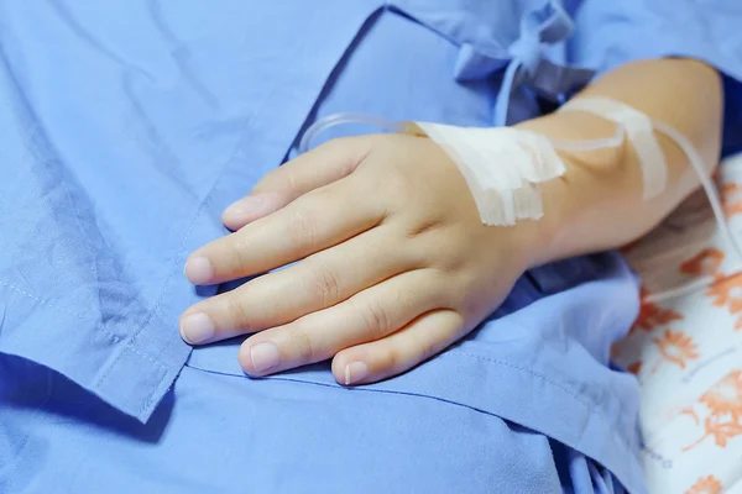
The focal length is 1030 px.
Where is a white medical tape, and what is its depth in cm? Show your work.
Pixel: (500, 168)
Opposite edges: (416, 122), (541, 196)
Size in pixels = √((541 - 416)² + (196 - 122)²) = 145 px
Real size ≈ 6.2 cm
Distance from the camera = focal length · real size / size in pixels = 1030 · 6.2 / 145 = 44.0 cm
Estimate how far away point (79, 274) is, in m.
0.371
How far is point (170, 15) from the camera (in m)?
0.454
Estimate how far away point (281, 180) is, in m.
0.417
